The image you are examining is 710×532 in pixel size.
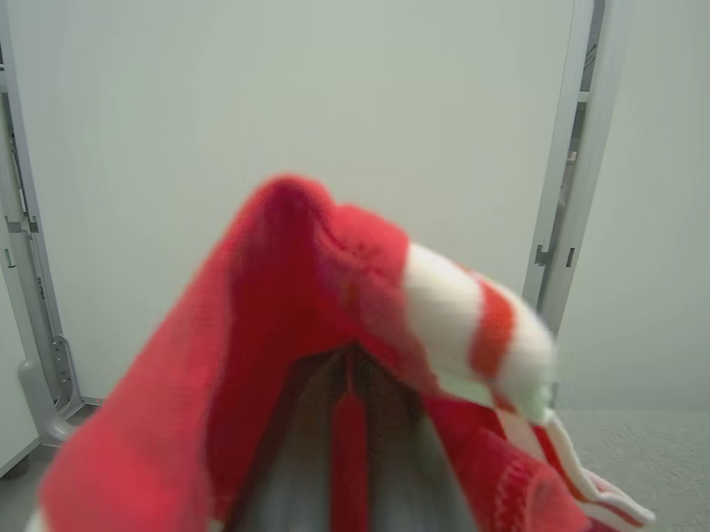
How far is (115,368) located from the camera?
791 millimetres

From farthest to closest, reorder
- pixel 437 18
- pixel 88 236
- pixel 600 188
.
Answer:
1. pixel 88 236
2. pixel 600 188
3. pixel 437 18

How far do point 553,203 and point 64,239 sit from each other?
37.70 inches

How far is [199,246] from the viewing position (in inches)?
27.65

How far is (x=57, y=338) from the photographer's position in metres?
0.772

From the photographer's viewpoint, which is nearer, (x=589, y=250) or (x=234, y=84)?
(x=234, y=84)

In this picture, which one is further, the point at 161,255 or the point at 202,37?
the point at 161,255

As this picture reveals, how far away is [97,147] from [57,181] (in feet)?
0.398

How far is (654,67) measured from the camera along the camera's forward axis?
0.570 metres

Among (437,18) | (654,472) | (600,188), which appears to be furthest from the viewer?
(600,188)

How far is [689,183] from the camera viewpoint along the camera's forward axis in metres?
0.626

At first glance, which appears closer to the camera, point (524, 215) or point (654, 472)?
point (654, 472)

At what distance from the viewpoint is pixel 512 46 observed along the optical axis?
22.47 inches

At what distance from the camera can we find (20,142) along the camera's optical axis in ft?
2.091

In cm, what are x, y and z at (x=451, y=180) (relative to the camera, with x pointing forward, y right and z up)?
(64.8, 17.0, 15.0)

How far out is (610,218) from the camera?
652mm

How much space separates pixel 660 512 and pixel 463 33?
2.090ft

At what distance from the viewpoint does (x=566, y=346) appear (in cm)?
71.9

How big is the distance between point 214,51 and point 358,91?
249mm

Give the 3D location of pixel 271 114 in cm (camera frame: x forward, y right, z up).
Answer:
(61.5, -14.4, 26.2)

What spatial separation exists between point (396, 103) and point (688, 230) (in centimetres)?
55.9

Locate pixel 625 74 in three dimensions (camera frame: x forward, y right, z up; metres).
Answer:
(0.576, 0.427, 0.303)

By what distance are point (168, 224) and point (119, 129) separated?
19.0 centimetres
